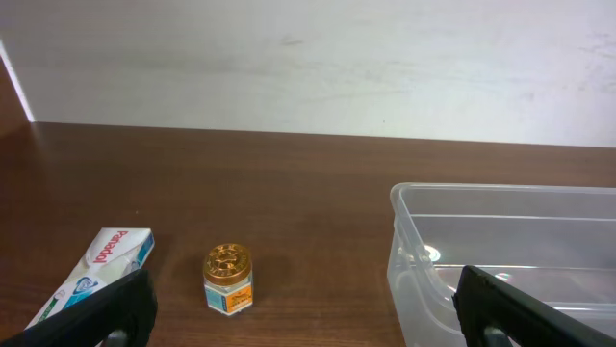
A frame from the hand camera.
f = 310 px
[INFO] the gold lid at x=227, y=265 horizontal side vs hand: left
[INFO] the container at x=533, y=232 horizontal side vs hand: right
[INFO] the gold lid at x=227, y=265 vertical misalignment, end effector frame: 10.9 cm down
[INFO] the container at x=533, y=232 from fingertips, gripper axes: 22.4 cm right, then 11.6 cm down, then 18.2 cm forward
